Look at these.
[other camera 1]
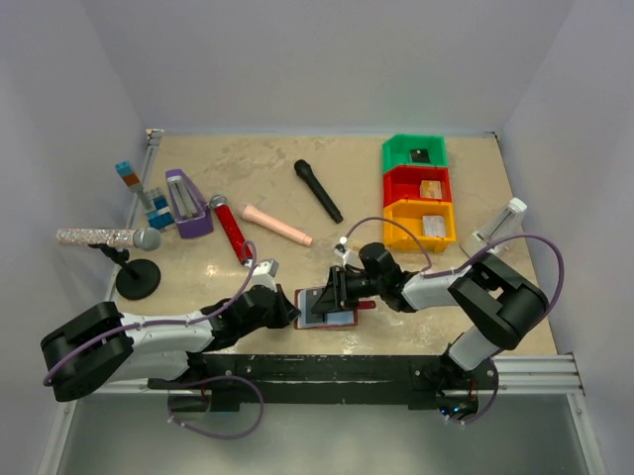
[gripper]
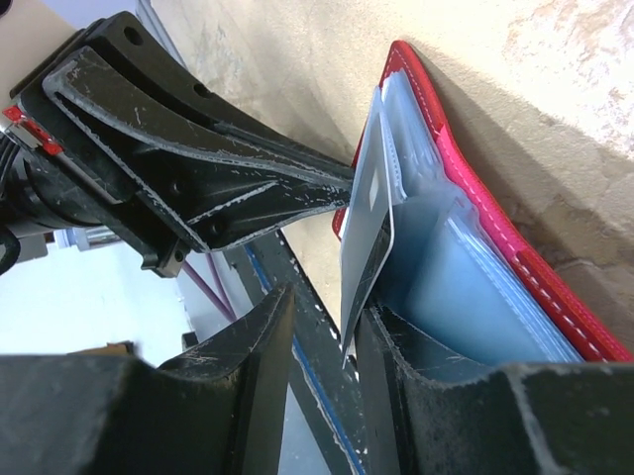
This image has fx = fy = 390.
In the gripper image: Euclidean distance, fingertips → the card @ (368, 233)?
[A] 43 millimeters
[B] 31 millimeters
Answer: [B] 31 millimeters
